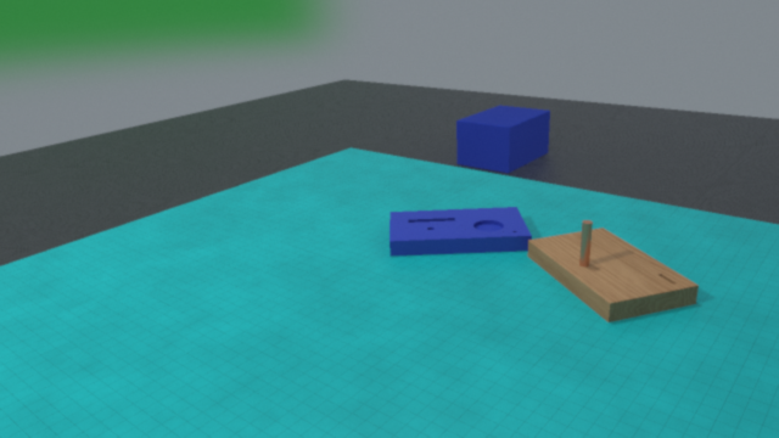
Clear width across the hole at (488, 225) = 4 centimetres
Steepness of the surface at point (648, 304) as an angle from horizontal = 90 degrees
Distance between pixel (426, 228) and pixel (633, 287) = 25 centimetres
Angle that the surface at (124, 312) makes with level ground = 0 degrees
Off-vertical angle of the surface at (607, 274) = 90 degrees
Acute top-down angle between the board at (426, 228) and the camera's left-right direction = 0 degrees
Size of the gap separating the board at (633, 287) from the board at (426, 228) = 1 centimetre
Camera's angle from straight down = 69 degrees
